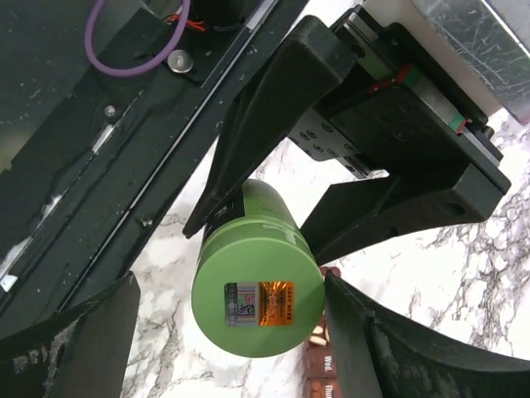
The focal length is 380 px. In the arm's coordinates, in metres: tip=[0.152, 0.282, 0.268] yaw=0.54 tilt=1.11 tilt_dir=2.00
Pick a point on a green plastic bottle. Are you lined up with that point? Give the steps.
Green plastic bottle: at (258, 288)
Where the gripper would land if it went straight down: (229, 287)
Offset right in the picture ≈ 0.007 m
Offset up in the picture ≈ -0.002 m
Picture right, in the arm's axes = (cos(yaw), sin(yaw)) = (cos(0.54), sin(0.54)) = (0.858, 0.514)
Picture up, in the arm's axes = (-sin(yaw), cos(yaw)) = (-0.514, 0.858)
Move = offset right * picture right + offset up * picture up = 0.007 * (0.858, 0.514) + (-0.002) * (-0.514, 0.858) = (0.007, 0.002) m
New position = tip + move = (0.152, 0.282) + (0.007, 0.002) = (0.159, 0.284) m
Length of the move = sqrt(0.007^2 + 0.002^2) = 0.007 m
Lined up (within 0.02 m)? 0.007 < 0.02, so yes
